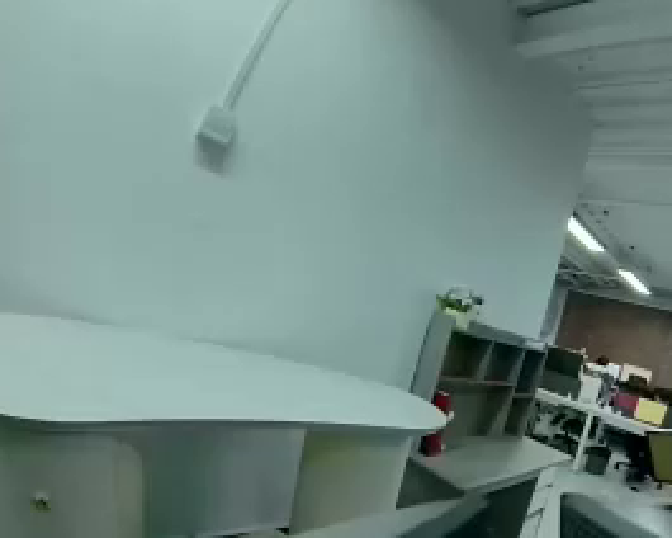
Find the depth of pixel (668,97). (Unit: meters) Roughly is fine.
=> 1.4
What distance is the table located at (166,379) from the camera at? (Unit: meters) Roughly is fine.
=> 0.8
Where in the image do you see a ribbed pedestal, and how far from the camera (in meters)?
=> no ribbed pedestal in this image
